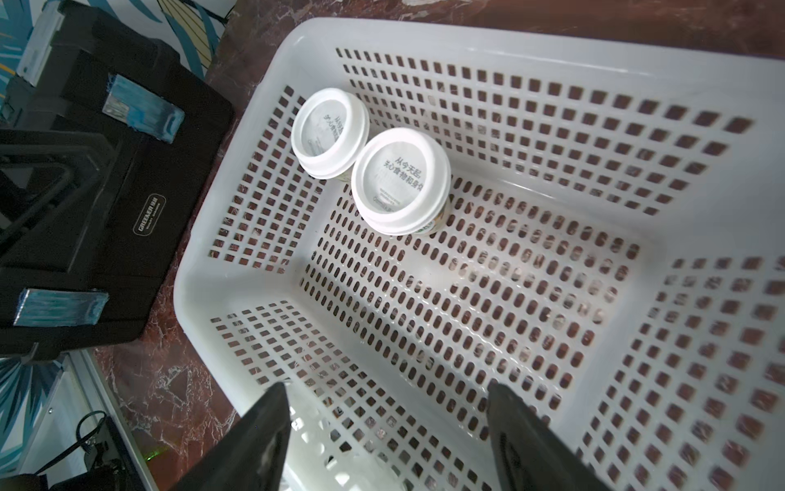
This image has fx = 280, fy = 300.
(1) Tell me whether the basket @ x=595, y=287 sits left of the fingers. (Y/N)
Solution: N.
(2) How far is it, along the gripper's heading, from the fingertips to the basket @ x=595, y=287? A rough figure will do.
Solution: Approx. 0.10 meters.
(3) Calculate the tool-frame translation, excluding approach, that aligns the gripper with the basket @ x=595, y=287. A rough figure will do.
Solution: 0.15 meters to the right, 0.03 meters down.
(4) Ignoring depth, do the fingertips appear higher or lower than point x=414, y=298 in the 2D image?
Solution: Lower.
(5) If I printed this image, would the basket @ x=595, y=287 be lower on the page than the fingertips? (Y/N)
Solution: N.
